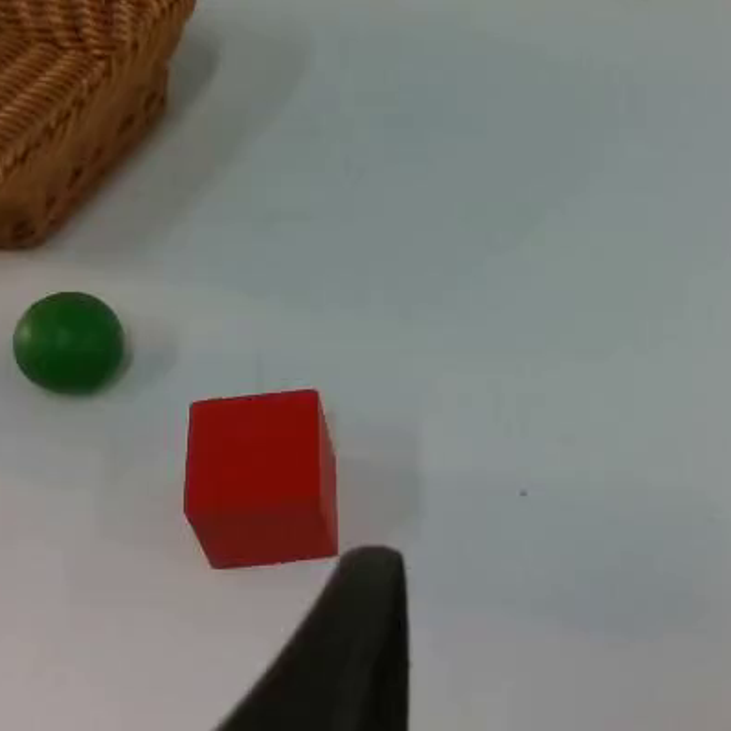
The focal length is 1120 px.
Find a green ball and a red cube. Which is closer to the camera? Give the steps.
Green ball: at (68, 340), depth ~ 47.0 cm
Red cube: at (259, 478), depth ~ 40.5 cm
Depths: 40.5 < 47.0
Closer to the camera: red cube
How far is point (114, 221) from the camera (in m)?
0.565
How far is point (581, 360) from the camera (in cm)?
49.5
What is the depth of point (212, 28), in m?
0.665
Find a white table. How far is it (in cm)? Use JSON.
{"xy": [697, 215], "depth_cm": 54.9}
